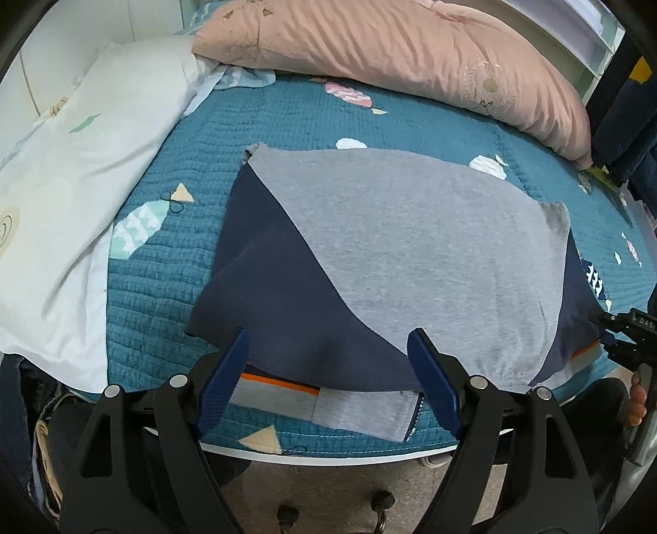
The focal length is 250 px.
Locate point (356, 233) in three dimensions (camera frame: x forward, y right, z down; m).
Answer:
(0.221, 0.025, -0.028)

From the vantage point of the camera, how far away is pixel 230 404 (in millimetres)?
159

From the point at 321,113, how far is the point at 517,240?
0.328 meters

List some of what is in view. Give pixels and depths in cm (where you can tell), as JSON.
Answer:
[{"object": "pink duvet", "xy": [410, 57], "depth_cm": 30.8}, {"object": "white pillow", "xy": [82, 172]}, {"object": "teal quilted bed", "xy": [164, 287], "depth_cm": 19.4}]

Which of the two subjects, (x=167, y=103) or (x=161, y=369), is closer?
(x=161, y=369)

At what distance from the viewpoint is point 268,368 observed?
0.157 m

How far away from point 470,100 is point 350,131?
11.26 inches

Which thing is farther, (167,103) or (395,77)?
(395,77)

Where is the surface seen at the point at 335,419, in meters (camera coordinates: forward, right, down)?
(0.154, 0.005, 0.109)

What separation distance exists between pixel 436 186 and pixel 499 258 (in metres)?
0.111

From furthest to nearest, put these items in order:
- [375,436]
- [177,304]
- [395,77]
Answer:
[395,77], [177,304], [375,436]

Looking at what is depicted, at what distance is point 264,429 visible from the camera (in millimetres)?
155

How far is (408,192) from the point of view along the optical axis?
25.7 cm

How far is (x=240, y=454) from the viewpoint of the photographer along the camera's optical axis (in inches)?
5.75

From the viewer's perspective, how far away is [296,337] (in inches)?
6.43

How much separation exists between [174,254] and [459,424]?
0.249m

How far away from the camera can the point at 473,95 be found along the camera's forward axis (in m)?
0.344

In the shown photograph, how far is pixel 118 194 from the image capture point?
21.2cm
